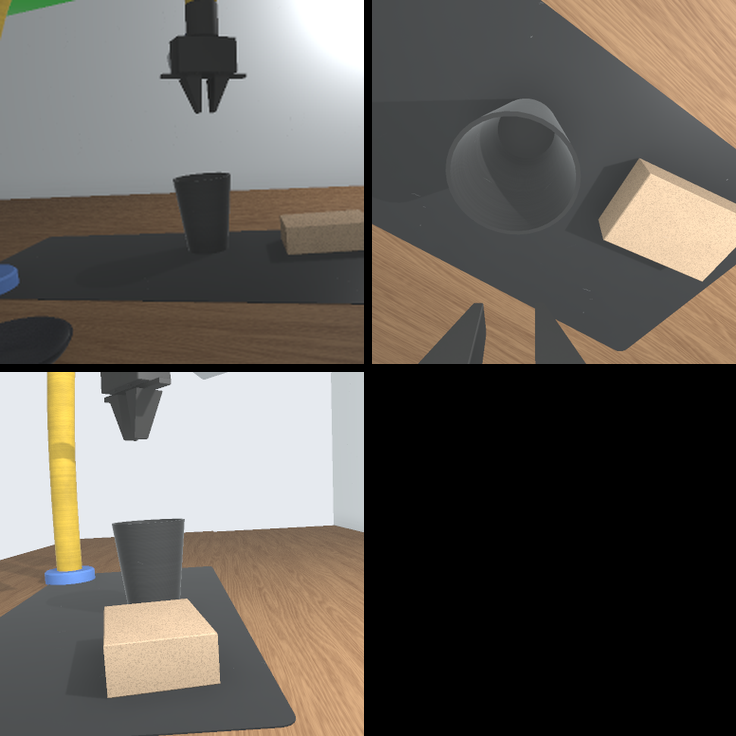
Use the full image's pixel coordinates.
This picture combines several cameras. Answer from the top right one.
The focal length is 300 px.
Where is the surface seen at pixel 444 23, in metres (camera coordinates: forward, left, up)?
(0.254, 0.094, 0.137)

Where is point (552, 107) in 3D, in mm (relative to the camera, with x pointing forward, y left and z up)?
(286, 1, 71)

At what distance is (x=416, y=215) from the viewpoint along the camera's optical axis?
0.34m

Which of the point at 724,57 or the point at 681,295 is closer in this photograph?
the point at 724,57

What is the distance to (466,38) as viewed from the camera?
0.26m

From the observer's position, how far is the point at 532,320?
1.357 feet

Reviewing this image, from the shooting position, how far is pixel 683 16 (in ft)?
0.84

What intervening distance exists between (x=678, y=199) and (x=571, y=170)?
129 millimetres

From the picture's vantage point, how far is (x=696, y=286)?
383mm

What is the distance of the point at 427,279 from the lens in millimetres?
382

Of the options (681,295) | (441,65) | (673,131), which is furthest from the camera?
(681,295)

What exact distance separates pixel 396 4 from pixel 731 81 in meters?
0.30

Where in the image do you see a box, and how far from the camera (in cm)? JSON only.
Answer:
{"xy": [673, 221], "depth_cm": 29.6}

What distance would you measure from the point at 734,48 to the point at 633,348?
39.1cm

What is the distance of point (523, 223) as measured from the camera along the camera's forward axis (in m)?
0.22

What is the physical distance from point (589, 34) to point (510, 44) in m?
0.07

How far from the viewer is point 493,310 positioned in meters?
0.41
